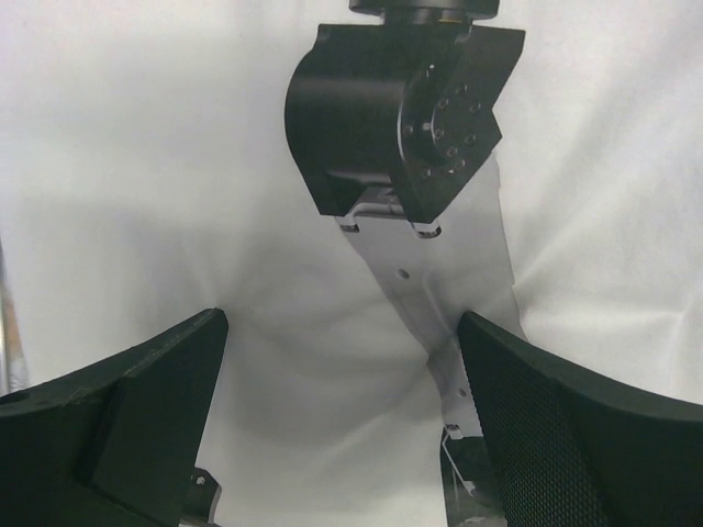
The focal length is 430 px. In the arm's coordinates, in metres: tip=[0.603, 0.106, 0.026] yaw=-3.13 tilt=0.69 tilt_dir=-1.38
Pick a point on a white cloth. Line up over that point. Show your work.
White cloth: pixel (157, 203)
Where the gripper would land: (338, 319)
Gap right in the image ≈ -0.062 m
Gap up in the image ≈ 0.039 m
Image right, in the arm's axes = (cos(yaw), sin(yaw)) = (cos(-3.13), sin(-3.13)) = (-1.000, -0.012)
Image up, in the arm's axes = (-sin(yaw), cos(yaw)) = (0.012, -1.000)
Move = gap right * image right + gap up * image up = -0.062 * (-1.000, -0.012) + 0.039 * (0.012, -1.000) = (0.062, -0.038) m
Target = tip + move = (0.603, 0.106) + (0.062, -0.038) = (0.665, 0.068) m
Length of the move = sqrt(0.062^2 + (-0.038)^2) = 0.073 m
Lined up already (within 0.02 m)? 0.073 >= 0.02, so no
